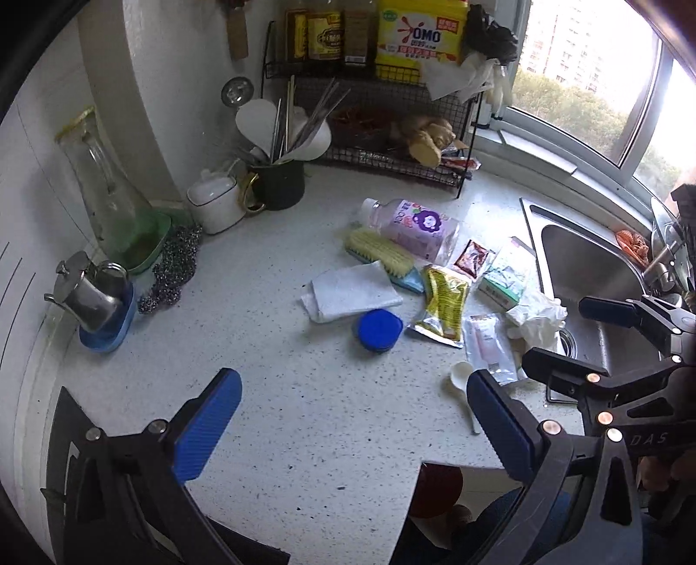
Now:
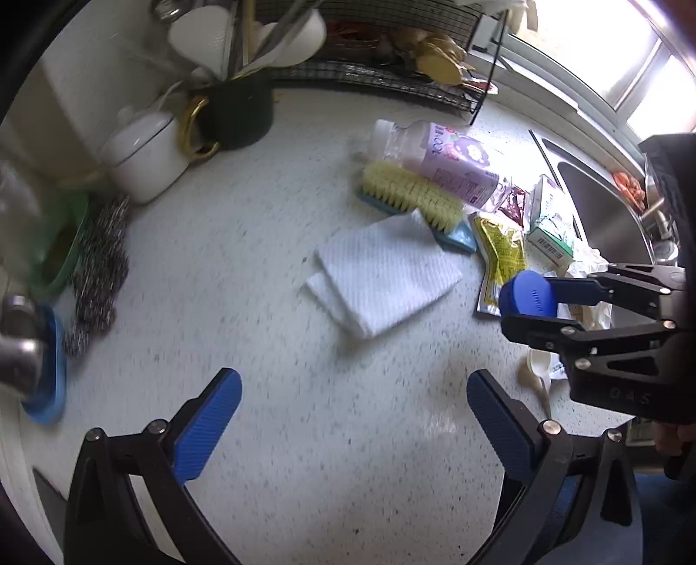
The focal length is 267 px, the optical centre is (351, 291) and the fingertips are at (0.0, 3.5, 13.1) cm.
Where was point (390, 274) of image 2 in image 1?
[352, 299]
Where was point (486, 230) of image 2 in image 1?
[432, 277]
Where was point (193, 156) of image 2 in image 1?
[247, 210]
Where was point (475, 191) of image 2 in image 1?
[427, 249]
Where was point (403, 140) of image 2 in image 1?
[378, 214]
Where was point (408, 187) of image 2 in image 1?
[375, 246]
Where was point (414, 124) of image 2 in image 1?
[391, 202]
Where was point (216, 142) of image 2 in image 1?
[263, 204]
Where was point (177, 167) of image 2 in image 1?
[236, 215]
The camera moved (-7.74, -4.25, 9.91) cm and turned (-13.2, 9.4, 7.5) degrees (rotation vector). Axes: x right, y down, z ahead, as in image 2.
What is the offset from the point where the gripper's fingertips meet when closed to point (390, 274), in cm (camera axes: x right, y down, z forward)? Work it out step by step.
Match in image 1: (352, 299)
Lens distortion: small
Without the rotation = (352, 299) rotated by (13.2, -9.4, -7.5) degrees = (304, 239)
Shift in x = 304 - 390 = -86 px
Pixels from centre = 304 - 351 = -47 px
Depth = (focal length * move right - pixels from centre * move ahead) / shift = (267 * (-7.74) - (-47) * 9.91) / (-86) = (-2066.58 - (-465.77)) / (-86) = -1600.81 / (-86) = 18.6 cm
Right of the camera = (x - centre x) * depth / focal length = (390 - 351) * 18.6 / 267 = 2.7 cm
Down from the camera = (y - centre y) * depth / focal length = (274 - 291) * 18.6 / 267 = -1.2 cm
Offset = (right, down, depth) - fingertips = (2.7, -1.2, 18.6) - (0.0, 3.5, 13.1) = (2.7, -4.7, 5.5) cm
Is that point where the fingertips would close? no
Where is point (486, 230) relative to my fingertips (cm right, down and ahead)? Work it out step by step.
Match in image 1: (432, 277)
Lens distortion: too large to triangulate
Estimated depth ~ 20.6 cm
Right of the camera ~ 11.6 cm
Down from the camera ~ -5.3 cm
Offset = (right, down, depth) - fingertips = (11.6, -5.3, 20.6) - (0.0, 3.5, 13.1) = (11.6, -8.8, 7.5) cm
Is that point where the fingertips would close? no
